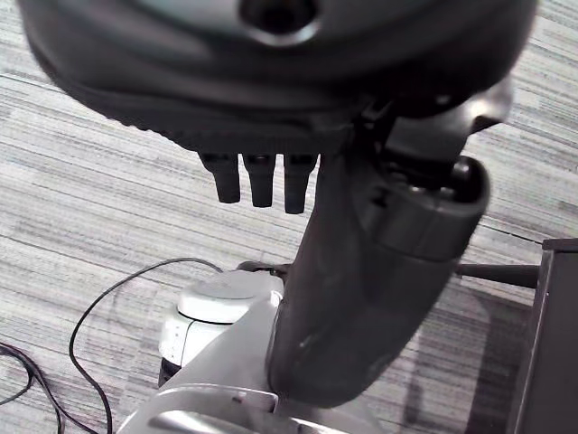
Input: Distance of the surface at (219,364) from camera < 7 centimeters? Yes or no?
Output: no
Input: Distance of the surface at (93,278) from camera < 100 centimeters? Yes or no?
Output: yes
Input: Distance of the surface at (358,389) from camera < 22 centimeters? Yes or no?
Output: yes
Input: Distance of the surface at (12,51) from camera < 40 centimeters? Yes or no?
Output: no
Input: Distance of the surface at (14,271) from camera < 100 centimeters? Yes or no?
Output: yes
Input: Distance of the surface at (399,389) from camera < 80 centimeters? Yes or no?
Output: yes
